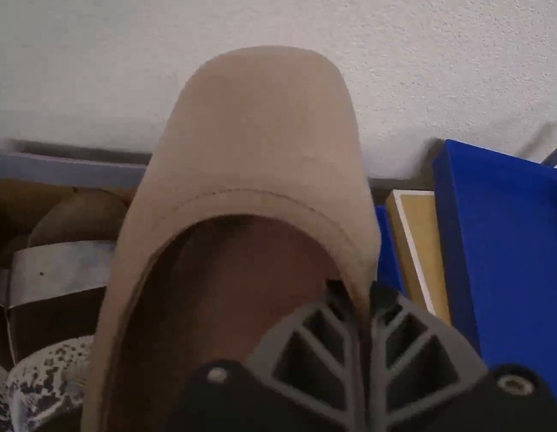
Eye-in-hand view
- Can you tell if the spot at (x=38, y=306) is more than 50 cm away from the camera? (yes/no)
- No.
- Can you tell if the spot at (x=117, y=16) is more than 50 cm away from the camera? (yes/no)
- No.
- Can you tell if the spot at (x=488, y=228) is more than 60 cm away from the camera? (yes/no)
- No.
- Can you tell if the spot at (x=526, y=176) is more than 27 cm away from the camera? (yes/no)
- Yes.
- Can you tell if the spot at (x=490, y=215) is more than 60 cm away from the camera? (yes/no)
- No.
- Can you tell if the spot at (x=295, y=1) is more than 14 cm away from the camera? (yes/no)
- Yes.
